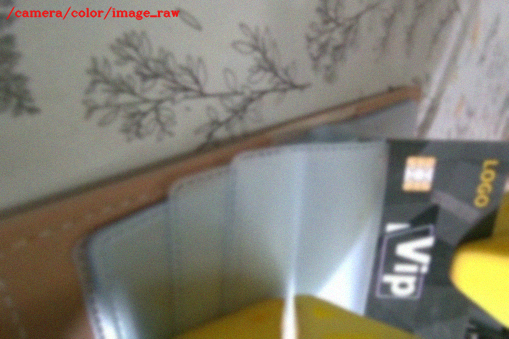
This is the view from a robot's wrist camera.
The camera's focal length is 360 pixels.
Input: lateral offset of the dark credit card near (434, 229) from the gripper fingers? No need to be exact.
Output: Maybe 5 cm to the right.
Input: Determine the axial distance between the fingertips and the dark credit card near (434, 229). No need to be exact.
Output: About 3 cm along the axis.
